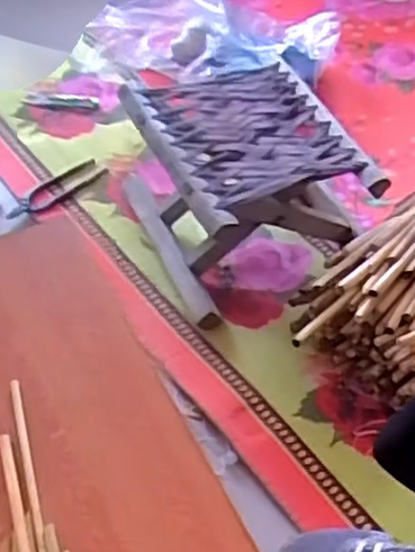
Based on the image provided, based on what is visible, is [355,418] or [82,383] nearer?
[82,383]

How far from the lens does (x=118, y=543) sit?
49.8cm

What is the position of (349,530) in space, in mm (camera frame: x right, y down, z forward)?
(133, 240, 689)

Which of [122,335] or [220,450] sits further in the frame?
[220,450]

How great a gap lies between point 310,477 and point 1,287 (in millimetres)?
351

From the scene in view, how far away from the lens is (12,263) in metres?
0.684

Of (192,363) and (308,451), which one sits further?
(192,363)

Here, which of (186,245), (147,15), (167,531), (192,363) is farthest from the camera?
(147,15)

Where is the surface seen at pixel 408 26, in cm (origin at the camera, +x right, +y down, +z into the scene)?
(34.7, -42.5, 133.1)

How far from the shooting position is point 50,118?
120.9 cm

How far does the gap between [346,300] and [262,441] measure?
0.577ft

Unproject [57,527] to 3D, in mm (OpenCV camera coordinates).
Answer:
(-99, 168, 504)

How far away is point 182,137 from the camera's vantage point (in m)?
0.899

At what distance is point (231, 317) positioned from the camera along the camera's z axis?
919mm

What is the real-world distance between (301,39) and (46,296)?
28.16 inches

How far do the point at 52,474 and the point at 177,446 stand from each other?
8.9 centimetres

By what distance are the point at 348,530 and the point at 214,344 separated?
11.12 inches

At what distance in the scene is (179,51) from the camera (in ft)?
4.242

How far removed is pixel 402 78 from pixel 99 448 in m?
0.897

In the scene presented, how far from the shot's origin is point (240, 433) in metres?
0.801

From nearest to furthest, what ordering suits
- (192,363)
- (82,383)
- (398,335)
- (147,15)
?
(82,383)
(398,335)
(192,363)
(147,15)

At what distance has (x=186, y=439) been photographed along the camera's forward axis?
0.554 m

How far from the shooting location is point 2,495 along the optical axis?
524mm
